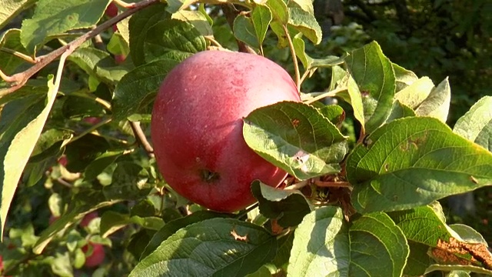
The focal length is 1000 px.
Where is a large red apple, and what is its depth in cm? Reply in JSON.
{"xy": [215, 126], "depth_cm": 48.8}
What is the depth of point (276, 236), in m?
0.515
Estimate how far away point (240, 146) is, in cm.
49.0
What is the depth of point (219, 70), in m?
0.504
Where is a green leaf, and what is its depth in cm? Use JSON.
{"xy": [295, 138], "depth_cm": 49.7}
